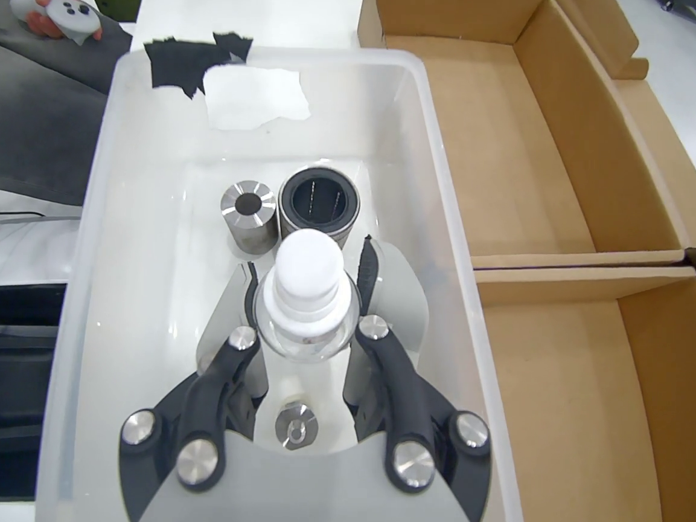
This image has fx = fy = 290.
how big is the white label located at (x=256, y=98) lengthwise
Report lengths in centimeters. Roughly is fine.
7 centimeters
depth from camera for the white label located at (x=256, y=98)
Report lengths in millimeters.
211 millimeters
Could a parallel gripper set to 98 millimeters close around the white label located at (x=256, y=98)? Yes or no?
yes
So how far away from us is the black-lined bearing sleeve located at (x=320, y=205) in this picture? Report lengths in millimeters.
204 millimeters
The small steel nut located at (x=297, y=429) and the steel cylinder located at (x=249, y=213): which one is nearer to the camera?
the small steel nut
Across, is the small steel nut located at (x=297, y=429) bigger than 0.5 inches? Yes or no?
yes
